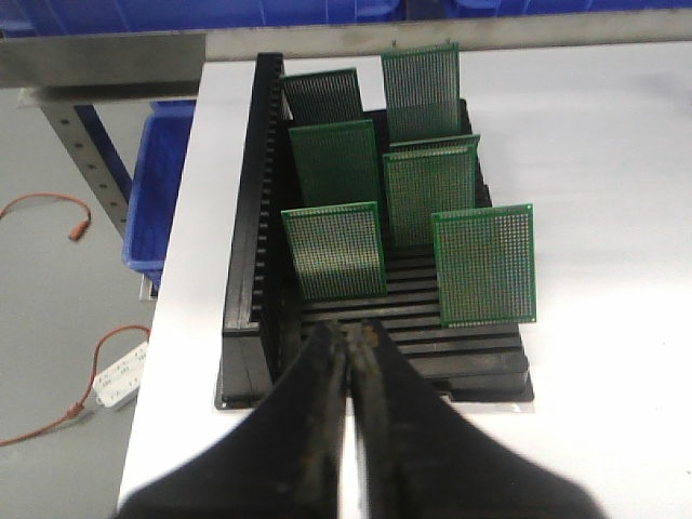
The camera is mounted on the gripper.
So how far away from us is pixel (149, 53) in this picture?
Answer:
Roughly 560mm
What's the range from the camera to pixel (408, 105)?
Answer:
Roughly 434mm
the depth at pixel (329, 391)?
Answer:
Roughly 91mm
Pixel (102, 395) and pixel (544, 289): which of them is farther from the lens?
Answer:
Pixel (102, 395)
